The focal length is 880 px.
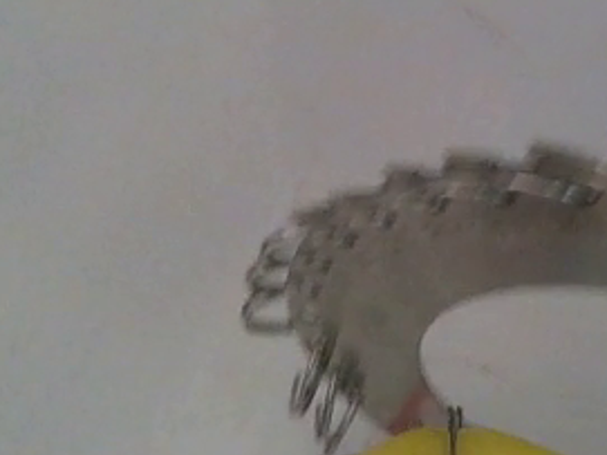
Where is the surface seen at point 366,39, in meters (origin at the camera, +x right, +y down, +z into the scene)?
(0.023, -0.069, 0.318)

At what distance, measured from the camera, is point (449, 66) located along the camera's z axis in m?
0.312

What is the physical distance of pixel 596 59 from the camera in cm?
31.4

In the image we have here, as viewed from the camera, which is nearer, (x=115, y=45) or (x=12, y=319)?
(x=12, y=319)

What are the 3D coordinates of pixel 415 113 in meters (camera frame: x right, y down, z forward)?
(0.039, -0.040, 0.302)

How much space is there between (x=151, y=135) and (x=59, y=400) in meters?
0.089

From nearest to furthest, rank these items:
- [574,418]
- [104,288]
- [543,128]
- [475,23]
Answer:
[574,418] < [104,288] < [543,128] < [475,23]

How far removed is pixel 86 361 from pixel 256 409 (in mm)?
49

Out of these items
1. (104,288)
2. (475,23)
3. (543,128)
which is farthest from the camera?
(475,23)

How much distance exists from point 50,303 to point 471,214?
7.29 inches

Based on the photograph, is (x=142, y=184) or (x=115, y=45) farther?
(x=115, y=45)

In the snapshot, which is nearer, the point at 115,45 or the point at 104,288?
the point at 104,288

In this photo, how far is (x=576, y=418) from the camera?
24.9 cm

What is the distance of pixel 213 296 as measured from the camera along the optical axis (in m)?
0.269

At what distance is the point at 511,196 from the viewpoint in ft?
0.343

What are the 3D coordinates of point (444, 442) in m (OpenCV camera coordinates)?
(0.014, 0.021, 0.087)

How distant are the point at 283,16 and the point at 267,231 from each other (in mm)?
90

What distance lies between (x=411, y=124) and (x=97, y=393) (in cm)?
12.9

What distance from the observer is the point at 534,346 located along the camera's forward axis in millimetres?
260

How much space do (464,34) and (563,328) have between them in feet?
0.389

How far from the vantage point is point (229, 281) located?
0.890 feet

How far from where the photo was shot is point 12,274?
0.897 ft

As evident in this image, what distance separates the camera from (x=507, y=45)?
1.039 feet
